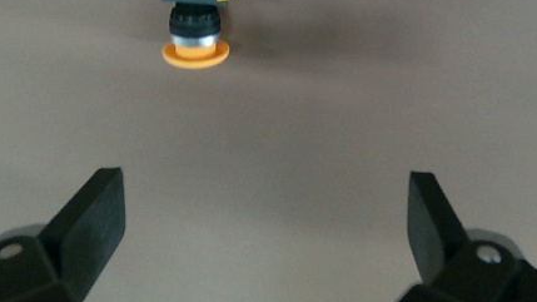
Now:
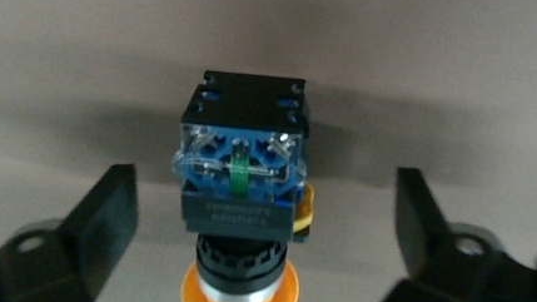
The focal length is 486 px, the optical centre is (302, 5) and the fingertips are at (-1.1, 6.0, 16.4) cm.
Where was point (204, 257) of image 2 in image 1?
[172, 20]
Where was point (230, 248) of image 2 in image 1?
[185, 11]
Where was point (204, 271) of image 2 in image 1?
[173, 28]
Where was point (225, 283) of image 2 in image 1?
[183, 31]
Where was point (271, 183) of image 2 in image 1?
out of view
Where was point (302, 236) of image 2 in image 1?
[223, 4]
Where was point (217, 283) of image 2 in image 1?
[178, 32]
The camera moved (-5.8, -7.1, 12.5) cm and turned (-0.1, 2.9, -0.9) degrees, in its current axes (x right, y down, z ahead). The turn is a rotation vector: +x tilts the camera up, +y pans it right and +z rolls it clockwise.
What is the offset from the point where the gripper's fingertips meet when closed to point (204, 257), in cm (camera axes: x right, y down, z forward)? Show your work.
Same point in image 1: (172, 20)
Lens distortion: small
Corrected for the turn = (172, 20) rotated by (0.1, -2.9, 0.9) degrees = (145, 17)
Parallax in y = 17 - 257 = -240 px
Pixels from centre = 17 - 5 = 12 px
Depth = (focal length * move down - pixels from centre * move ahead) / parallax = (486 * (-7.1) - 12 * 12.5) / (-240) = (-3450.6 - 150) / (-240) = -3600.6 / (-240) = 15.0 cm
Right of the camera = (x - centre x) * depth / focal length = (204 - 302) * 15.0 / 486 = -3.0 cm
Down from the camera = (y - centre y) * depth / focal length = (257 - 5) * 15.0 / 486 = 7.8 cm
From the fingertips = (right, down, depth) - fingertips = (-3.0, 7.8, 15.0) - (-1.1, 6.0, 16.4) = (-1.9, 1.8, -1.4) cm
Would closing now pinch that exact spot? maybe
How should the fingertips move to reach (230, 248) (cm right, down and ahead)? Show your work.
Same point in image 1: (185, 11)
Lens distortion: small
Corrected for the turn = (185, 11) rotated by (0.1, -2.9, 0.9) degrees = (159, 8)
Parallax in y = 8 - 248 = -240 px
Pixels from centre = 8 - 5 = 3 px
Depth = (focal length * move down - pixels from centre * move ahead) / parallax = (486 * (-7.1) - 3 * 12.5) / (-240) = (-3450.6 - 37.5) / (-240) = -3488.1 / (-240) = 14.5 cm
Right of the camera = (x - centre x) * depth / focal length = (230 - 302) * 14.5 / 486 = -2.1 cm
Down from the camera = (y - centre y) * depth / focal length = (248 - 5) * 14.5 / 486 = 7.2 cm
From the fingertips = (right, down, depth) - fingertips = (-2.1, 7.2, 14.5) - (-1.1, 6.0, 16.4) = (-1.0, 1.2, -1.9) cm
Would closing now pinch that exact spot? maybe
